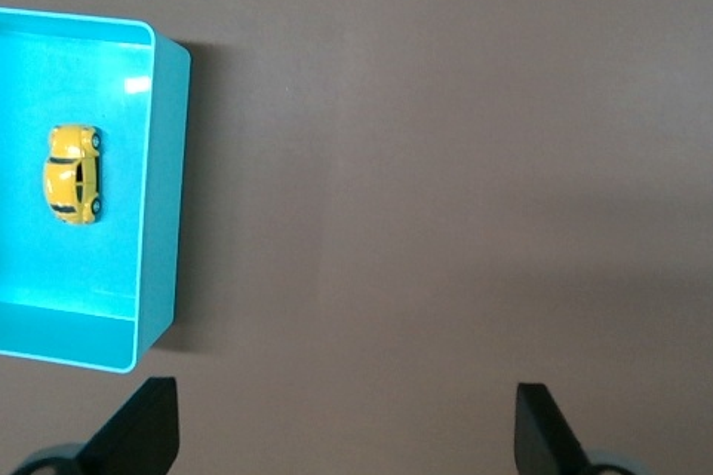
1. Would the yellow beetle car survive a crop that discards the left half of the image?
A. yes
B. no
B.
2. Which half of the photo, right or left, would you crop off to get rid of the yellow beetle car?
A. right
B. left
B.
